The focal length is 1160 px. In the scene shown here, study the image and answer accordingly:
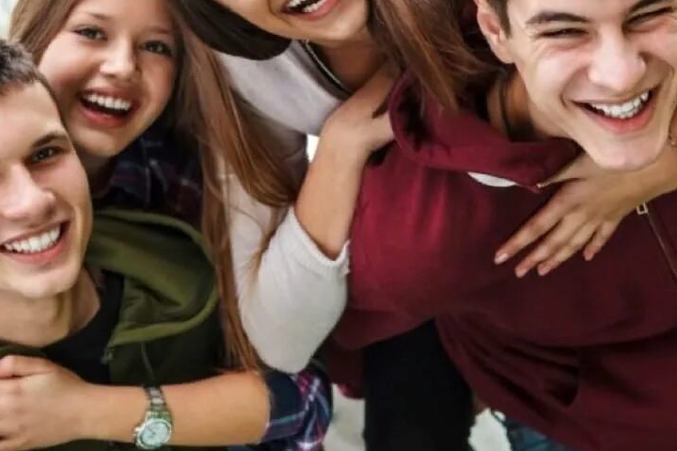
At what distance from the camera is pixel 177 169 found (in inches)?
108

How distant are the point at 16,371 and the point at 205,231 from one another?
485mm

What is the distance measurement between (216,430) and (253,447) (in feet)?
1.53

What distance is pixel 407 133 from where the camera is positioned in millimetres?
2079

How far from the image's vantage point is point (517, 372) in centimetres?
245

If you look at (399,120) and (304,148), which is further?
(304,148)

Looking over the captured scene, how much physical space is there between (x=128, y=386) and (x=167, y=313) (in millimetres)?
178

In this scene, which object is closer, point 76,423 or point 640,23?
point 640,23

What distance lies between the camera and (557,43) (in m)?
1.84

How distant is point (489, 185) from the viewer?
6.87 feet

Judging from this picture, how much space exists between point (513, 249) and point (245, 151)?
63 cm

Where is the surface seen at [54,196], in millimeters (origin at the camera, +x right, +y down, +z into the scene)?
(-548, -57, 2264)

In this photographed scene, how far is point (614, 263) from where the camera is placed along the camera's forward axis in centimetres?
218

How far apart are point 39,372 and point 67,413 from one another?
106 millimetres

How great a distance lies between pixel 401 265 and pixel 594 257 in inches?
15.0

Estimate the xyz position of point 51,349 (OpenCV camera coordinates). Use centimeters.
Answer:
(-59, 26, 244)

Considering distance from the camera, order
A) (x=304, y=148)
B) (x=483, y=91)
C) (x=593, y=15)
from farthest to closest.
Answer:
(x=304, y=148) > (x=483, y=91) > (x=593, y=15)

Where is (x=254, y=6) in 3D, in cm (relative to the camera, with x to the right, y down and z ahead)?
(-16, -42, 222)

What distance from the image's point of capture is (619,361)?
2318mm

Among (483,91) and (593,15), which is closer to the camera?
(593,15)

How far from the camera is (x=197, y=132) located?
2607 mm

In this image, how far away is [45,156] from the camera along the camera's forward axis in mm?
2330

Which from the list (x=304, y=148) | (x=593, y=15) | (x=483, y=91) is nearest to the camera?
(x=593, y=15)
